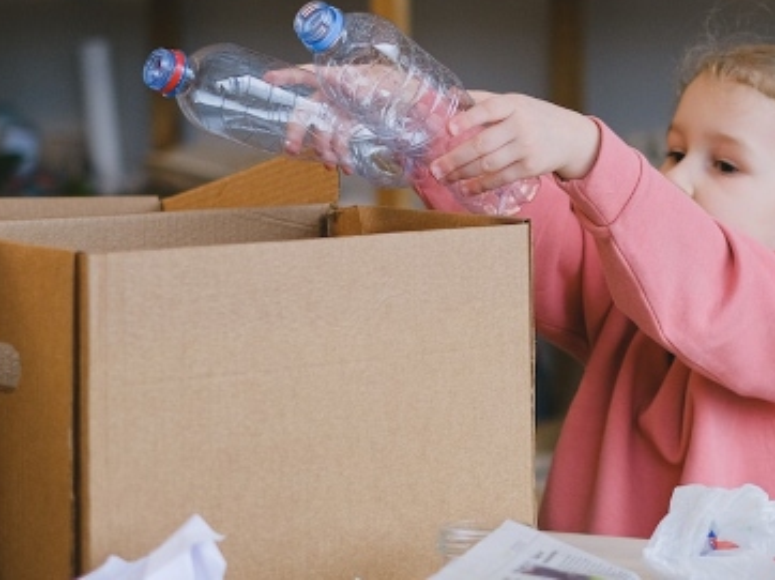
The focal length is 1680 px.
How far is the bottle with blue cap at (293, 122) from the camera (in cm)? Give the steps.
Edges: (143, 69), (410, 164)
True size ≈ 20.6 cm
Size in the image = √((410 - 143)² + (164 - 69)²) = 283 px
Depth = focal length × true size / size in the image = 1680 × 20.6 / 283 = 122.3 cm
